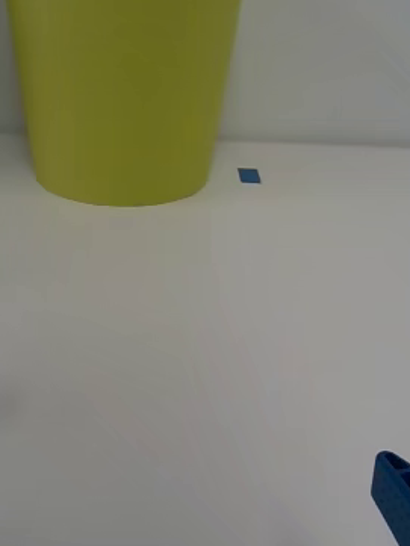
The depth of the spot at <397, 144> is 69 centimeters.
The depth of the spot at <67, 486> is 23 centimeters.
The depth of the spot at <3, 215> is 45 centimeters.
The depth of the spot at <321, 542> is 23 centimeters.
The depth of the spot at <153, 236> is 44 centimeters.
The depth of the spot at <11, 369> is 29 centimeters.
